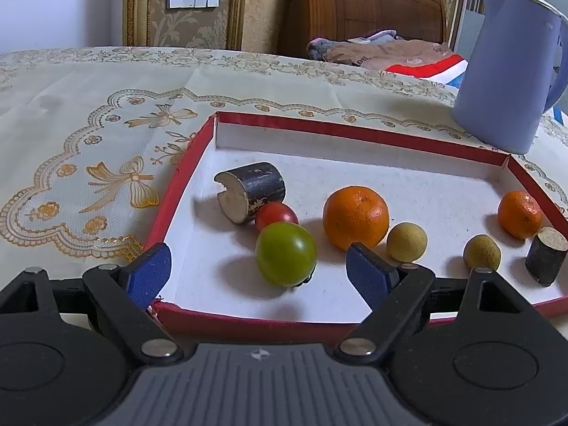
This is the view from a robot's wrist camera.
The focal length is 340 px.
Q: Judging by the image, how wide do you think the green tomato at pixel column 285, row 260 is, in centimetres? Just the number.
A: 3.3
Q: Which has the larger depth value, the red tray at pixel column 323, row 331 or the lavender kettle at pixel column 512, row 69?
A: lavender kettle
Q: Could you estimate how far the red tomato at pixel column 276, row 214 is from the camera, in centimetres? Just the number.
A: 19.9
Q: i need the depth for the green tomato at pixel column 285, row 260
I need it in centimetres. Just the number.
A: 16.8
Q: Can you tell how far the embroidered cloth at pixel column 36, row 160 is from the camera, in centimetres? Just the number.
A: 25.8
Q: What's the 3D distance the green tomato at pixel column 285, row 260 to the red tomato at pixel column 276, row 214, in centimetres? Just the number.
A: 3.7
